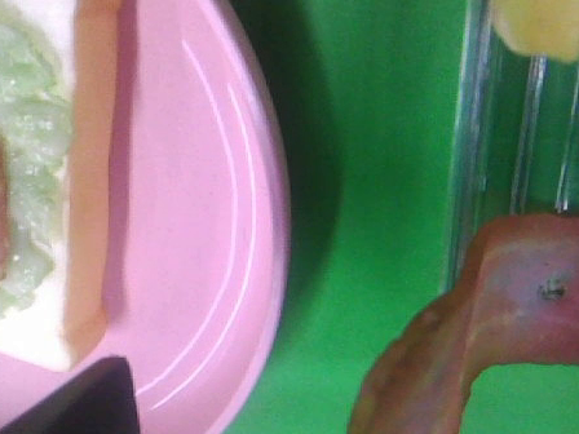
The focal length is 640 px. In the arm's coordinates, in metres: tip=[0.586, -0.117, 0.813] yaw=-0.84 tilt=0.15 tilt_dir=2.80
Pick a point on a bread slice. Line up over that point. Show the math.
Bread slice: pixel (71, 5)
Spot straight below the gripper: (354, 392)
Gap right in the picture ≈ -0.071 m
Gap up in the picture ≈ 0.060 m
Picture right, in the arm's axes = (cos(yaw), sin(yaw)) = (cos(-0.84), sin(-0.84)) = (0.667, -0.745)
Picture up, in the arm's axes = (-sin(yaw), cos(yaw)) = (0.745, 0.667)
Move = gap right × picture right + gap up × picture up = -0.071 × (0.667, -0.745) + 0.060 × (0.745, 0.667) = (-0.003, 0.093) m
Target = tip + move = (0.586, -0.117) + (-0.003, 0.093) = (0.583, -0.024) m
Distance to move = √((-0.003)² + 0.093²) = 0.093 m
Already lined up (within 0.02 m)? 0.093 ≥ 0.02, so no
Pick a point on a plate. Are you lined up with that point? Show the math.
Plate: pixel (197, 260)
Spot straight below the gripper: (354, 392)
Gap right in the picture ≈ -0.054 m
Gap up in the picture ≈ -0.012 m, ignoring height (the point only appears above the landing spot because of the viewpoint)
Picture right, in the arm's axes = (cos(yaw), sin(yaw)) = (cos(-0.84), sin(-0.84)) = (0.667, -0.745)
Picture up, in the arm's axes = (-sin(yaw), cos(yaw)) = (0.745, 0.667)
Move = gap right × picture right + gap up × picture up = -0.054 × (0.667, -0.745) + (-0.012) × (0.745, 0.667) = (-0.045, 0.032) m
Target = tip + move = (0.586, -0.117) + (-0.045, 0.032) = (0.541, -0.085) m
Distance to move = √((-0.045)² + 0.032²) = 0.055 m
Lined up (within 0.02 m)? 0.055 ≥ 0.02, so no
